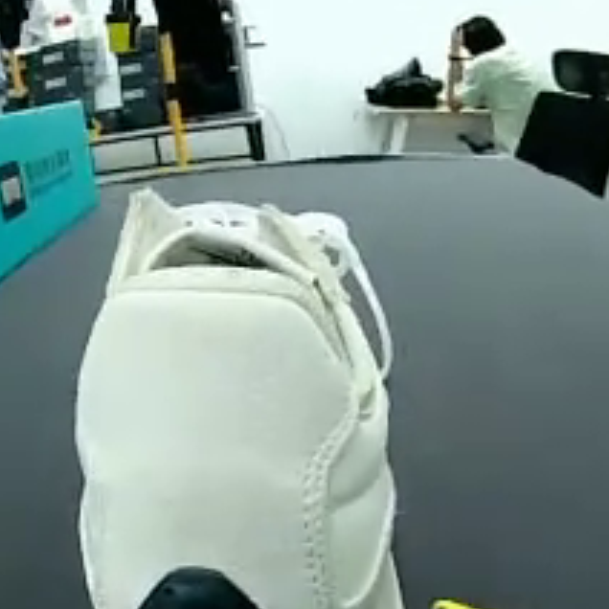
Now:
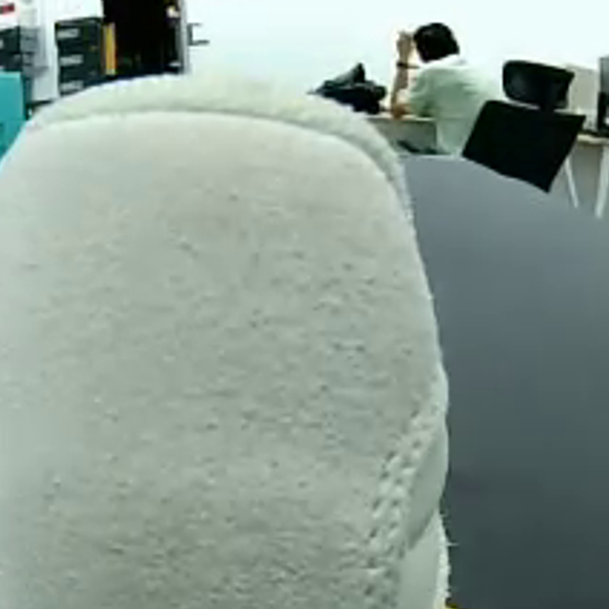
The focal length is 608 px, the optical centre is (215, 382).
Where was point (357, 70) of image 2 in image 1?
[413, 64]
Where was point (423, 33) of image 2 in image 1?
[468, 27]
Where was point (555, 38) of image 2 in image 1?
[603, 25]
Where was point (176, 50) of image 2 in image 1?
[233, 53]
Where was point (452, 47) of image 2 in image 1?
[498, 39]
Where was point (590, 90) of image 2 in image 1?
out of view
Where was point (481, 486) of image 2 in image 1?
[469, 475]
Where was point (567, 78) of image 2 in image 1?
out of view
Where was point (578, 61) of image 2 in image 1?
out of view
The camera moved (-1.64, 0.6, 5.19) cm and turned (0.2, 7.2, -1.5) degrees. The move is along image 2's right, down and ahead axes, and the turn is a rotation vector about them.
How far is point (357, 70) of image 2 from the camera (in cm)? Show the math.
Match in image 1: (413, 64)
Lens distortion: too large to triangulate
Depth by eye ≈ 253.2 cm
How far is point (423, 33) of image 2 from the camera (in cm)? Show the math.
Match in image 1: (468, 27)
Lens distortion: too large to triangulate
Depth by eye ≈ 213.2 cm
